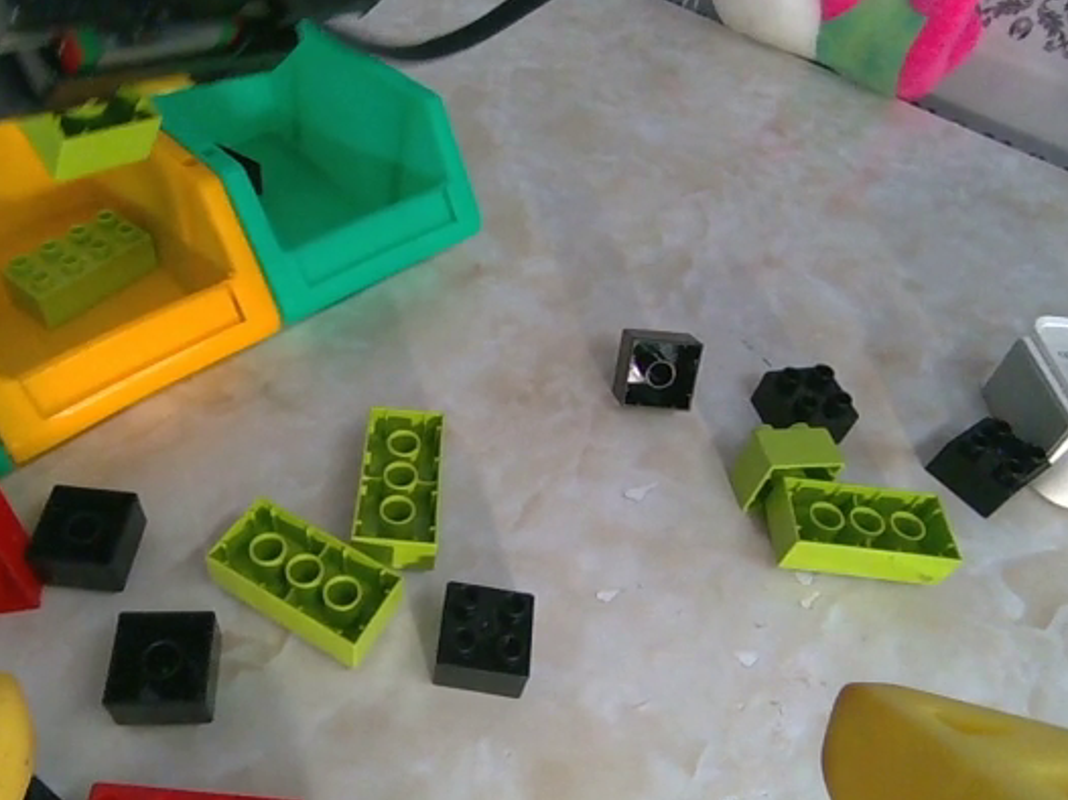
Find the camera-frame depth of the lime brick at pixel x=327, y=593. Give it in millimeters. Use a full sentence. Along the camera's viewing axis, the lime brick at pixel x=327, y=593 is 281 mm out.
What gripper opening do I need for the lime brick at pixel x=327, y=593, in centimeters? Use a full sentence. The span of the lime brick at pixel x=327, y=593 from edge to edge is 3.6 cm.
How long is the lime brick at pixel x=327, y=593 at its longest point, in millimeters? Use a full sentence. Taking its longest dimension, the lime brick at pixel x=327, y=593 measures about 67 mm.
